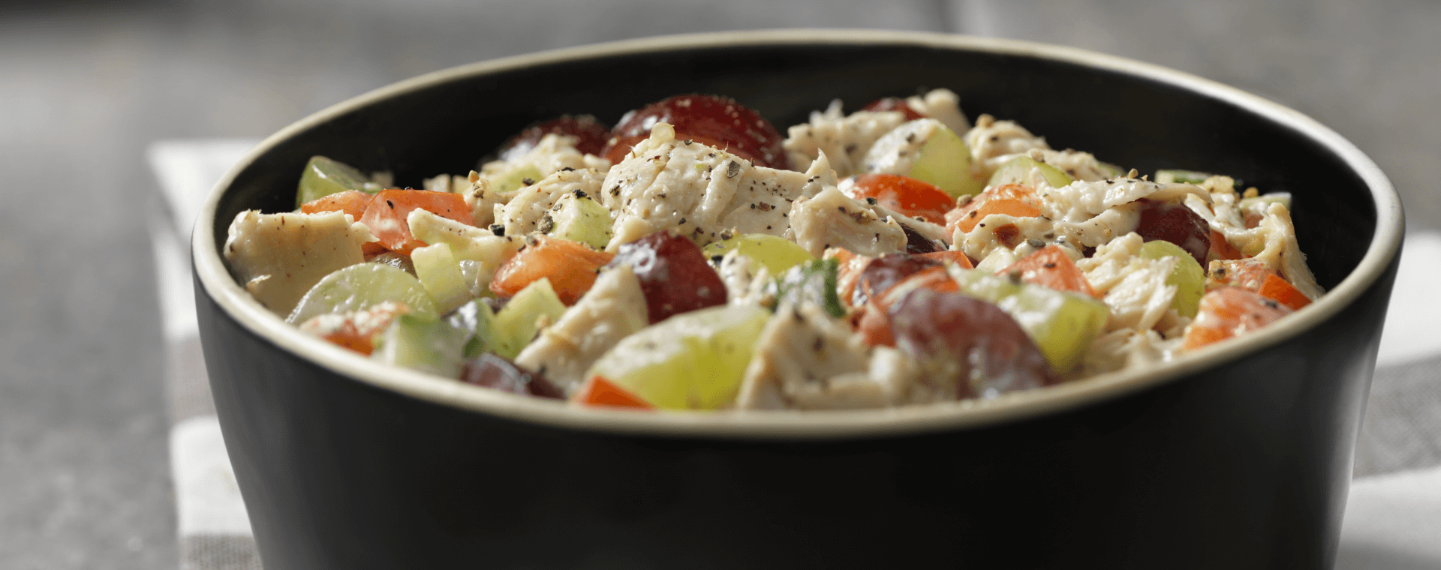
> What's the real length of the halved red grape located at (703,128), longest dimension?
Somewhere around 2.6 centimeters.
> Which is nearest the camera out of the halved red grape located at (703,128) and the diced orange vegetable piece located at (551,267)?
The diced orange vegetable piece, I think.
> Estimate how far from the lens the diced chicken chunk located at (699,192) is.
Depth: 24.3 centimeters.
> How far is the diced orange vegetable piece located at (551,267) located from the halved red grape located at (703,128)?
approx 5.6 centimeters
